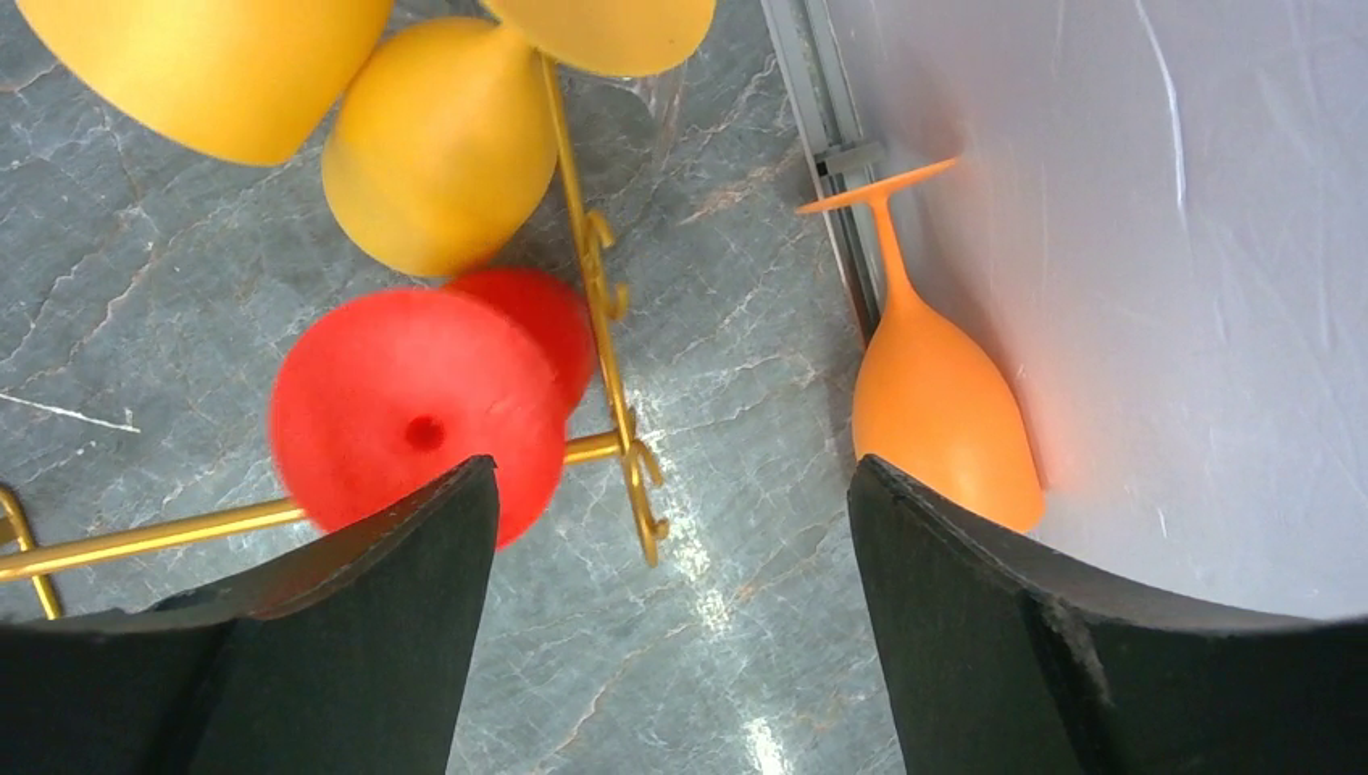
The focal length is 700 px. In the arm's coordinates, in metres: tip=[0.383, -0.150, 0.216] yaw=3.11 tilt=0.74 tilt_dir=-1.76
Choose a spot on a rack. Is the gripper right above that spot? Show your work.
Rack: at (36, 561)
Going straight down, the gripper lands at: (617, 360)
Gap right in the picture: about -0.277 m
Gap up in the picture: about -0.092 m
Picture right, in the arm's axes = (cos(yaw), sin(yaw)) = (cos(3.11), sin(3.11)) = (-1.000, 0.032)
Picture up, in the arm's axes = (-sin(yaw), cos(yaw)) = (-0.032, -1.000)
Move = gap right * picture right + gap up * picture up = -0.277 * (-1.000, 0.032) + (-0.092) * (-0.032, -1.000) = (0.280, 0.083) m
Target = tip + move = (0.383, -0.150) + (0.280, 0.083) = (0.663, -0.067) m
Length of the move = sqrt(0.280^2 + 0.083^2) = 0.292 m
Lined up (within 0.02 m)? 0.292 >= 0.02, so no
